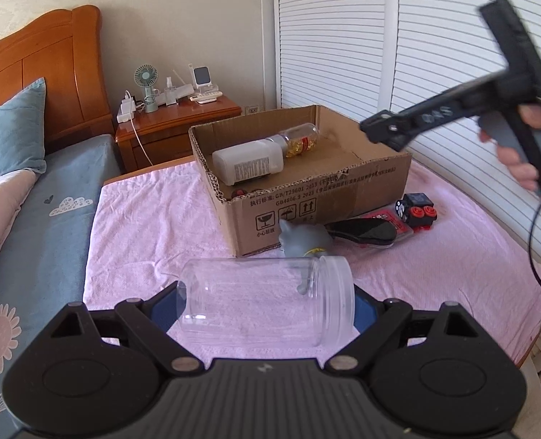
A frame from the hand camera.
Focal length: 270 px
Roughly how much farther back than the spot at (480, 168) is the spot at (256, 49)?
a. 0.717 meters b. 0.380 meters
a
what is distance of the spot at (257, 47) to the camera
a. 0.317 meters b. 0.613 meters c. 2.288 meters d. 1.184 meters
d
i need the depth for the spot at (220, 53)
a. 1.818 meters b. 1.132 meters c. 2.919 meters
b
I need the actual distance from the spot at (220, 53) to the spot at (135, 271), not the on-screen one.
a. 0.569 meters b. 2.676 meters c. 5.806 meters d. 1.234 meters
d
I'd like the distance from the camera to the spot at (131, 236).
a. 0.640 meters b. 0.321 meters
b
